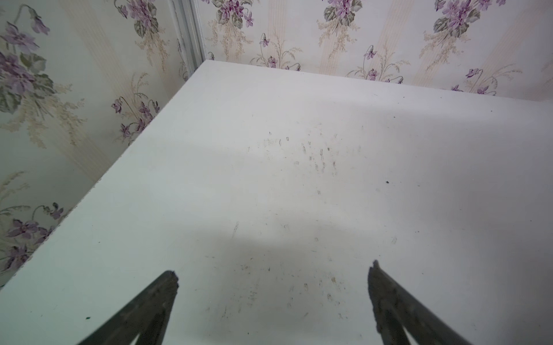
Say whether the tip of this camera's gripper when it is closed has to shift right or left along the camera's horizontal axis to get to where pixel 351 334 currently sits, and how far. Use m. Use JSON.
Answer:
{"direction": "right", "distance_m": 0.064}

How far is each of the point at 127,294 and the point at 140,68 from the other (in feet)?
1.098

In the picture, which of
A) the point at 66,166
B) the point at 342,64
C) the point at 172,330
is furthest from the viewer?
the point at 342,64

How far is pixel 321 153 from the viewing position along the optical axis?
285mm

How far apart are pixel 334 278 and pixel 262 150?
0.577 feet

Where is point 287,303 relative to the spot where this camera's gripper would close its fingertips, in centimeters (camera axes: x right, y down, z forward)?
(1.2, 6.0, 7.6)

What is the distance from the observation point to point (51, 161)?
0.778 feet

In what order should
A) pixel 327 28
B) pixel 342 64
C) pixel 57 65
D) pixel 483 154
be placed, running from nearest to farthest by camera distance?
pixel 57 65, pixel 483 154, pixel 327 28, pixel 342 64

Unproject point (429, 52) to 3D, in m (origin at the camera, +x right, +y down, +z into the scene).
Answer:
(0.318, -0.225, 0.394)

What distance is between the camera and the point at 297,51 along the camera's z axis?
431 mm

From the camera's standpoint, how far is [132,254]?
0.192 m

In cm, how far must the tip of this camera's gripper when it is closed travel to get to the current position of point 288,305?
9.7

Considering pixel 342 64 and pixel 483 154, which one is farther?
pixel 342 64

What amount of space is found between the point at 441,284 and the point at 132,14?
1.711 ft

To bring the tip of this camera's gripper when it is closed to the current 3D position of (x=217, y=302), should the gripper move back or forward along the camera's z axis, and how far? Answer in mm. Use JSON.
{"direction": "forward", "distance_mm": 75}

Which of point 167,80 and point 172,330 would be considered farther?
point 167,80

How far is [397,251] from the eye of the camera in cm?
20.1

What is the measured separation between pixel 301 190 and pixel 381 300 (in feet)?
0.530

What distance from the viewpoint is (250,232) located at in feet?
0.685

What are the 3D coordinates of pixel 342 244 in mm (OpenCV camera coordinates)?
(73, 73, 204)

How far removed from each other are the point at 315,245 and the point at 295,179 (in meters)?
0.083

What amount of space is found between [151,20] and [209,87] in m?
0.137

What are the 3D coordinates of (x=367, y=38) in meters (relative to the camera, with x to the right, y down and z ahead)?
(0.192, -0.252, 0.396)

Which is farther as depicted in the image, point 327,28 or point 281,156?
point 327,28

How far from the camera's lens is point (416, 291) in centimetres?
17.9

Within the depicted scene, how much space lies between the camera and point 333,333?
0.159 m

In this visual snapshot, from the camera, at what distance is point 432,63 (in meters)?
0.407
